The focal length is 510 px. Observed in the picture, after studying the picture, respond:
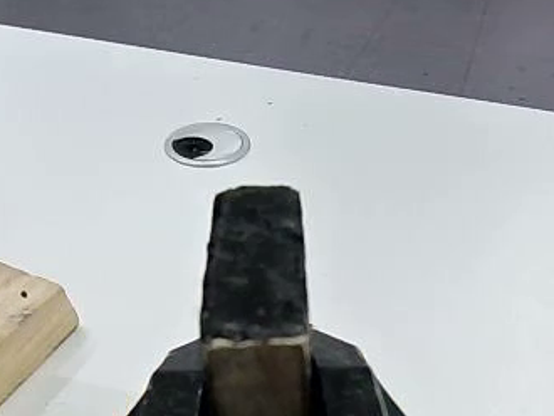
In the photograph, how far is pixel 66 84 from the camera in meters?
0.423

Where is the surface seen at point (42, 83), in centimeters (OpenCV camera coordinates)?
(-18.3, -9.5, 42.5)

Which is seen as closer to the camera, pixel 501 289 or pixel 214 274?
pixel 214 274

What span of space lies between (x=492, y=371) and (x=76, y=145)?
28.9 centimetres

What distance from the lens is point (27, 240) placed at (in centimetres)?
27.1

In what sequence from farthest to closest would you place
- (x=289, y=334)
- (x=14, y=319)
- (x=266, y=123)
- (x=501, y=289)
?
(x=266, y=123), (x=501, y=289), (x=14, y=319), (x=289, y=334)

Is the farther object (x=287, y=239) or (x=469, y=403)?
(x=469, y=403)

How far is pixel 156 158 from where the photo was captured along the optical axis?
13.48 inches

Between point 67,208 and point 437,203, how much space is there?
0.703 ft

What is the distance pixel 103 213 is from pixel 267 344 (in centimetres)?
25.0

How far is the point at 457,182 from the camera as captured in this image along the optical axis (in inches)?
12.85

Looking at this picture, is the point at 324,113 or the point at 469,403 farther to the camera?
the point at 324,113

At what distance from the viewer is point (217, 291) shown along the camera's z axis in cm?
7.0

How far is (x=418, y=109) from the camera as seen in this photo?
0.398 meters

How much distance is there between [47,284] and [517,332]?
0.685 ft

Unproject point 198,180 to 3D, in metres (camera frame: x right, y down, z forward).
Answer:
(-0.048, -0.016, 0.323)

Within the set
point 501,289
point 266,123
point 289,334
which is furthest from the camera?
point 266,123

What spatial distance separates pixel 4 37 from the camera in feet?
1.623

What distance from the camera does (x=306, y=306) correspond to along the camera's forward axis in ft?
0.222

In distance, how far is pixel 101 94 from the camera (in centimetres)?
41.1

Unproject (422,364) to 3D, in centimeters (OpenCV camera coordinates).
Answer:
(6.3, 6.7, 21.3)

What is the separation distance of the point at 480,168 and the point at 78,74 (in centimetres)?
31.5

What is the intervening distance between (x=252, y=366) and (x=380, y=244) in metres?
0.222
